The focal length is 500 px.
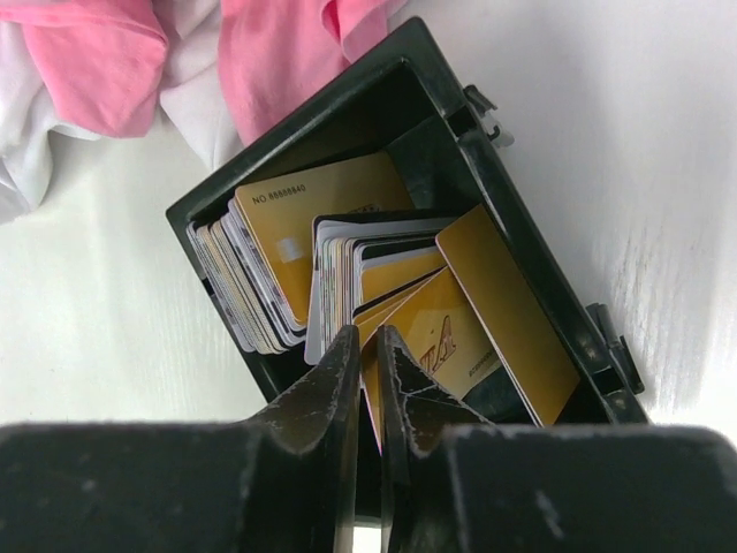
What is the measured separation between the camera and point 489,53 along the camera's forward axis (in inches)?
8.41

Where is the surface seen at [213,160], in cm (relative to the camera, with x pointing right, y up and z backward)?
(-7.5, 5.6, -24.0)

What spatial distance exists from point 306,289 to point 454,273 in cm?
5.5

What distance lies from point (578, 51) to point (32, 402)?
16.76 inches

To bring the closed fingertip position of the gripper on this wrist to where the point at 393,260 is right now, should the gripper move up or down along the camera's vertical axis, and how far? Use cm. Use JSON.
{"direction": "up", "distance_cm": 2.3}

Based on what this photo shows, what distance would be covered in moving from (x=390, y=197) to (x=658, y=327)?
129 millimetres

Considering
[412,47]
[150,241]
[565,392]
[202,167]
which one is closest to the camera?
[412,47]

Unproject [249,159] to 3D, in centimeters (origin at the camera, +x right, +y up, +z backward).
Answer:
(-4.3, 4.2, -17.9)

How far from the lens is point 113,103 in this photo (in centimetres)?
24.6

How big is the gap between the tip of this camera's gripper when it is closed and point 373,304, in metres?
0.026

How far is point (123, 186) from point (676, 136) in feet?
0.950

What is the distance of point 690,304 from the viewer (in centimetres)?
20.5

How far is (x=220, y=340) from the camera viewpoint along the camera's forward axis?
0.299 m

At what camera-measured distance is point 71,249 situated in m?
0.328

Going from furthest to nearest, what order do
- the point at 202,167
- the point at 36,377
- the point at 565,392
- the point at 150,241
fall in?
the point at 36,377
the point at 150,241
the point at 202,167
the point at 565,392

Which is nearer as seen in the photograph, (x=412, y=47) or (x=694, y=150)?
(x=412, y=47)

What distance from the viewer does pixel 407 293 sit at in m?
0.179

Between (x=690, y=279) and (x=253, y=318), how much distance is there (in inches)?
6.99

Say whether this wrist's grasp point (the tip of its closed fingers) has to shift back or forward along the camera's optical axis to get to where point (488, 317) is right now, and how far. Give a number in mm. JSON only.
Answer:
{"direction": "forward", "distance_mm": 24}

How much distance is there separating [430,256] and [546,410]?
0.070m

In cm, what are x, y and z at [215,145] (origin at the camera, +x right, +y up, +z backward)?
(-7.3, 6.3, -24.0)

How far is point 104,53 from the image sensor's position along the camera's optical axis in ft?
0.773

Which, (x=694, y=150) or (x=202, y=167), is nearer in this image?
(x=694, y=150)

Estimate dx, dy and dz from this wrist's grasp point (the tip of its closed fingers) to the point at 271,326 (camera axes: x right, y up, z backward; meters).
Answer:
(-0.036, -0.001, -0.035)

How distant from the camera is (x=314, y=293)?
0.182m

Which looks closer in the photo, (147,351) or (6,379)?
(147,351)

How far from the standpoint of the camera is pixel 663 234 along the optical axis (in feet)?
0.668
